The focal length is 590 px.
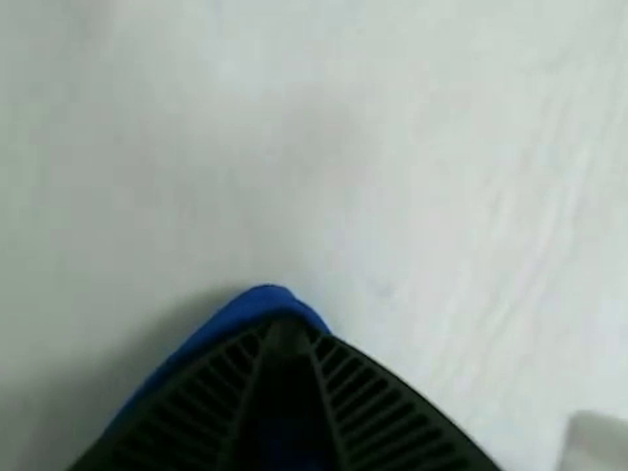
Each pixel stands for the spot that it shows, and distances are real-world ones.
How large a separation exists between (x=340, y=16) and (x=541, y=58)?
48mm

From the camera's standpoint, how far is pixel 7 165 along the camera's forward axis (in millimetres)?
129

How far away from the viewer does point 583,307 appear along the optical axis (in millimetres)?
134

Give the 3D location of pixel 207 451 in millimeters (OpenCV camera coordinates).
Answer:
(-16, 33, 91)

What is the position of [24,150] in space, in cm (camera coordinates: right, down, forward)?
(-6.2, -1.8, 13.0)

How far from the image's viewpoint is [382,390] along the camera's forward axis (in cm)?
10.5

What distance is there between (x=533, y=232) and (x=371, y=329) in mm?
44

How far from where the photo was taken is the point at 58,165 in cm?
13.0

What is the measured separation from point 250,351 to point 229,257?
0.022 m

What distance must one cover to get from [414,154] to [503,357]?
0.163 feet

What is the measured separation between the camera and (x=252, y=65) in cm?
13.6

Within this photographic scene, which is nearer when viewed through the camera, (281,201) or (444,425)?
(444,425)

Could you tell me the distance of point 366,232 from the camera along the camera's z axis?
13.3cm

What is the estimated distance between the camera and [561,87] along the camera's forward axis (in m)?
0.140

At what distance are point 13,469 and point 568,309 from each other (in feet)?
0.405

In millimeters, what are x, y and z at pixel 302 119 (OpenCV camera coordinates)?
(-3, -26, 135)

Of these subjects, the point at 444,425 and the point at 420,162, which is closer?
the point at 444,425

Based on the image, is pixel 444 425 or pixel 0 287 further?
pixel 0 287

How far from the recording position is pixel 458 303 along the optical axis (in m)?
0.132

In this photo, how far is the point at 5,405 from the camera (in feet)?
0.405

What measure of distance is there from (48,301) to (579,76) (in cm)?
13.0
